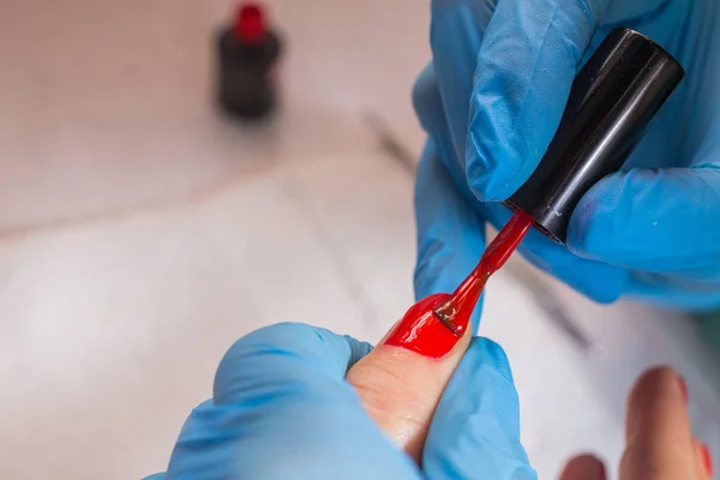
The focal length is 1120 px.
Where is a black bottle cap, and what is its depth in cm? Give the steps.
Pixel: (598, 126)
Opposite edges: (538, 227), (653, 42)
Size in pixels = sqrt((653 - 538)^2 + (227 - 42)^2) = 218 px
Physical size: about 3.6 cm
Depth = focal length * physical size / size in pixels = 1120 * 3.6 / 218 = 18.5 cm
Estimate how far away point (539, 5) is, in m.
0.192
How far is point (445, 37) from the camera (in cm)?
20.7
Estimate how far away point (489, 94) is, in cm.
18.5
